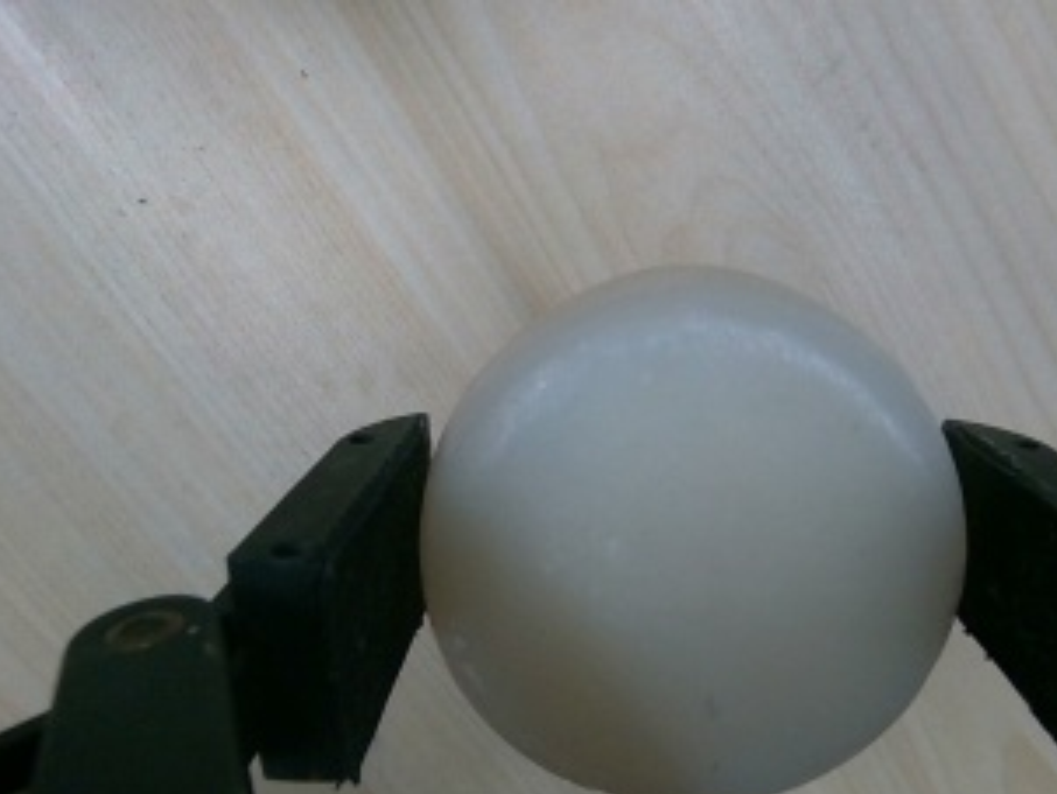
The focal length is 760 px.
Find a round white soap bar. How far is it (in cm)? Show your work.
Position in the image: (694, 529)
Endpoints: (425, 536), (964, 536)
Size in pixels = 964 - 425 = 539 px
True size ≈ 5.8 cm
Distance = focal length × true size / size in pixels = 760 × 5.8 / 539 = 8.2 cm
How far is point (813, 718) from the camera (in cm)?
8.0
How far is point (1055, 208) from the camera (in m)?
0.177
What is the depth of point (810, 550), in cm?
7.7
